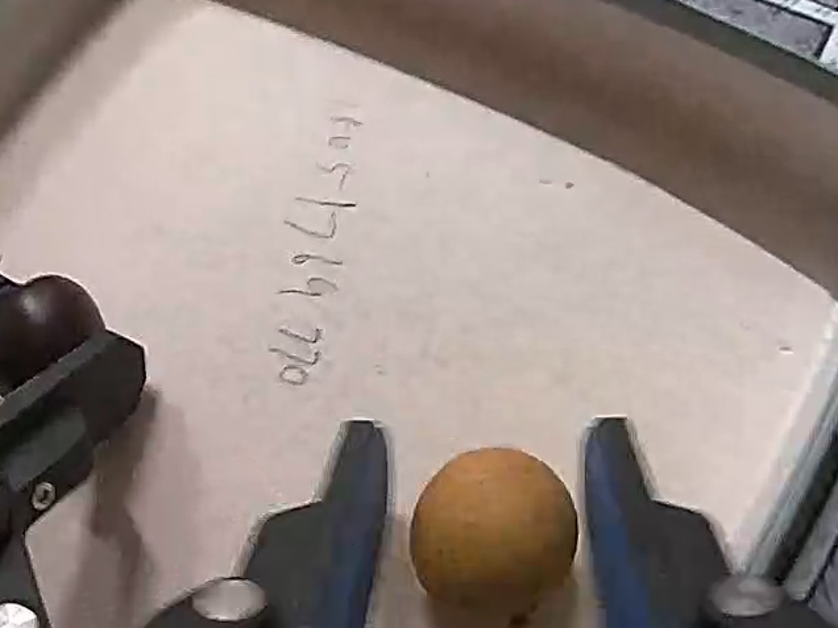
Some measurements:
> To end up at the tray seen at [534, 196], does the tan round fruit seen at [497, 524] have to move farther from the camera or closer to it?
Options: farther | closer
farther
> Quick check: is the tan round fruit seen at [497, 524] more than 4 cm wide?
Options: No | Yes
No
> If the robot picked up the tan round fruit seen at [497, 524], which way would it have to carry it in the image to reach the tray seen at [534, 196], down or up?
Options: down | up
up
